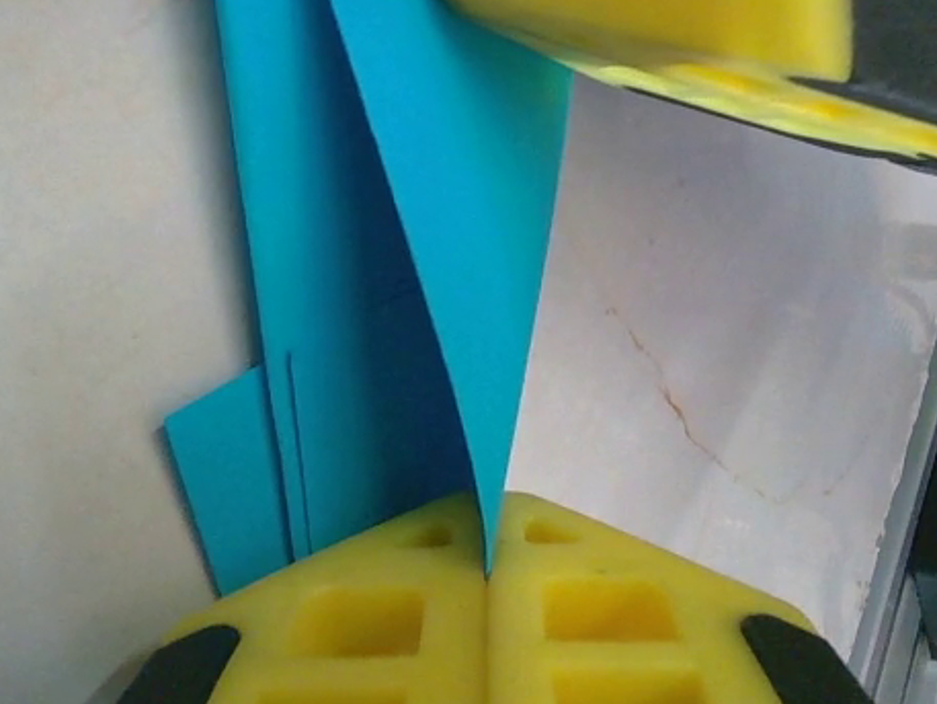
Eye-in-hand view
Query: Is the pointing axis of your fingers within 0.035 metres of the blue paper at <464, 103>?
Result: no
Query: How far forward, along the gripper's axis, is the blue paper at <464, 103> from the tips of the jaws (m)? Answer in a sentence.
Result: I'd say 0.013 metres.
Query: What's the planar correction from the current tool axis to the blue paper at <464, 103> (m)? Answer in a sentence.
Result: You'd move 0.003 metres to the left and 0.048 metres up.
